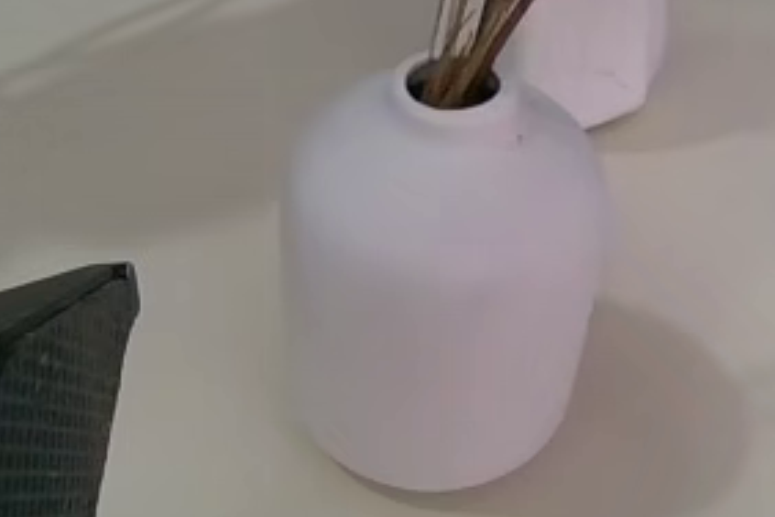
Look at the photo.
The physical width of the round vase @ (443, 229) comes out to 7 centimetres.
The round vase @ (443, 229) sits 21 centimetres from the camera.
